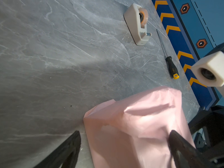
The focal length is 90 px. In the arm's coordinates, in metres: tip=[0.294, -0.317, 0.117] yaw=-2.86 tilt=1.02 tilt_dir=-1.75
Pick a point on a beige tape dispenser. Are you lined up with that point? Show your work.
Beige tape dispenser: at (137, 24)
Going straight down, the gripper lands at: (90, 132)
Gap right in the image ≈ 0.098 m
Gap up in the image ≈ 0.289 m
Image right, in the arm's axes = (cos(yaw), sin(yaw)) = (cos(-2.86), sin(-2.86)) = (-0.961, -0.278)
Image up, in the arm's axes = (-sin(yaw), cos(yaw)) = (0.278, -0.961)
Move = gap right × image right + gap up × image up = 0.098 × (-0.961, -0.278) + 0.289 × (0.278, -0.961) = (-0.014, -0.305) m
New position = tip + move = (0.294, -0.317) + (-0.014, -0.305) = (0.280, -0.622) m
Length of the move = √((-0.014)² + (-0.305)²) = 0.305 m
Lined up (within 0.02 m)? 0.305 ≥ 0.02, so no
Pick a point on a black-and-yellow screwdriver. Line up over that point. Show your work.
Black-and-yellow screwdriver: at (171, 65)
Going straight down, the gripper lands at: (90, 132)
Gap right in the image ≈ 0.306 m
Gap up in the image ≈ 0.229 m
Image right, in the arm's axes = (cos(yaw), sin(yaw)) = (cos(-2.86), sin(-2.86)) = (-0.961, -0.278)
Image up, in the arm's axes = (-sin(yaw), cos(yaw)) = (0.278, -0.961)
Move = gap right × image right + gap up × image up = 0.306 × (-0.961, -0.278) + 0.229 × (0.278, -0.961) = (-0.230, -0.305) m
New position = tip + move = (0.294, -0.317) + (-0.230, -0.305) = (0.064, -0.622) m
Length of the move = √((-0.230)² + (-0.305)²) = 0.382 m
Lined up already (within 0.02 m)? 0.382 ≥ 0.02, so no
